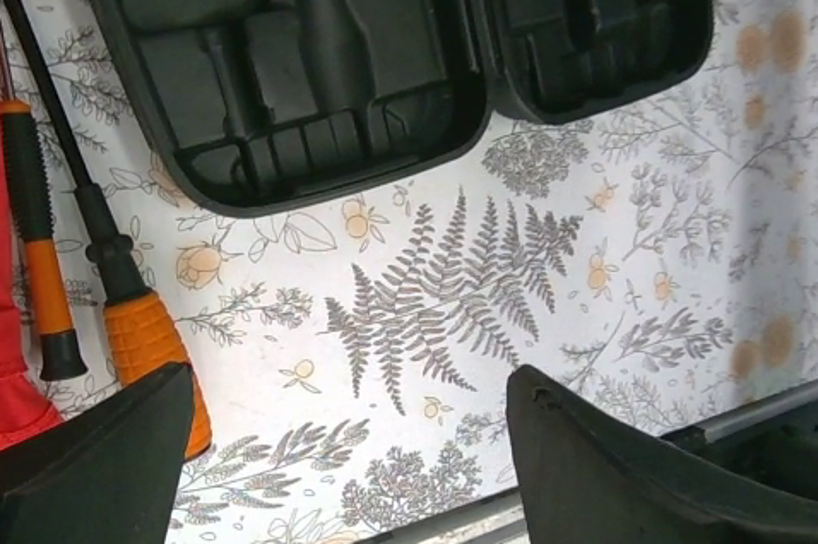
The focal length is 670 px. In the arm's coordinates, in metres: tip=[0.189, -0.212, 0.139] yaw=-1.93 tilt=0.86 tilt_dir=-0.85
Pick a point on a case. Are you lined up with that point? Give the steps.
Case: at (319, 36)
Spot straight below the gripper: (191, 299)
Gap right in the picture ≈ 0.048 m
Gap up in the picture ≈ 0.101 m
Picture right, in the arm's axes = (cos(yaw), sin(yaw)) = (cos(-1.93), sin(-1.93)) = (-0.352, -0.936)
Picture up, in the arm's axes = (-sin(yaw), cos(yaw)) = (0.936, -0.352)
Move = gap right × picture right + gap up × picture up = 0.048 × (-0.352, -0.936) + 0.101 × (0.936, -0.352) = (0.078, -0.080) m
Target = tip + move = (0.189, -0.212) + (0.078, -0.080) = (0.267, -0.292) m
Length of the move = √(0.078² + (-0.080)²) = 0.112 m
Lined up (within 0.02 m)? 0.112 ≥ 0.02, so no
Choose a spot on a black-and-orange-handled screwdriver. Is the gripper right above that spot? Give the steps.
Black-and-orange-handled screwdriver: at (26, 175)
Spot straight below the gripper: (191, 299)
Gap right in the picture ≈ -0.056 m
Gap up in the picture ≈ 0.047 m
Picture right, in the arm's axes = (cos(yaw), sin(yaw)) = (cos(-1.93), sin(-1.93)) = (-0.352, -0.936)
Picture up, in the arm's axes = (-sin(yaw), cos(yaw)) = (0.936, -0.352)
Move = gap right × picture right + gap up × picture up = -0.056 × (-0.352, -0.936) + 0.047 × (0.936, -0.352) = (0.064, 0.036) m
Target = tip + move = (0.189, -0.212) + (0.064, 0.036) = (0.253, -0.176) m
Length of the move = √(0.064² + 0.036²) = 0.073 m
Lined up (within 0.02 m)? 0.073 ≥ 0.02, so no
